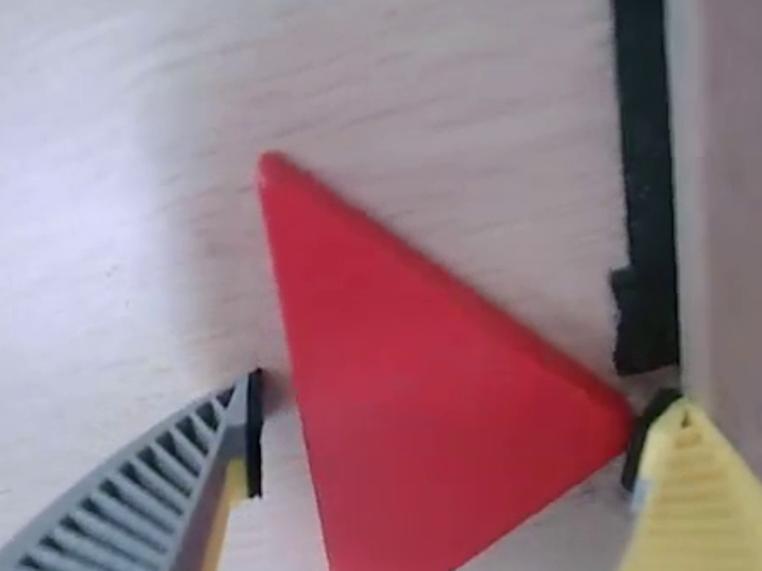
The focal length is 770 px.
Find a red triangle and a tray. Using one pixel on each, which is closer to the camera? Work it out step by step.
Red triangle: at (423, 415), depth ~ 11.5 cm
Tray: at (738, 140), depth ~ 8.8 cm
Depths: 8.8 < 11.5
Closer to the camera: tray
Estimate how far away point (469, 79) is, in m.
0.087
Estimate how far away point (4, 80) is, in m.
0.088
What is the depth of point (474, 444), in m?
0.118
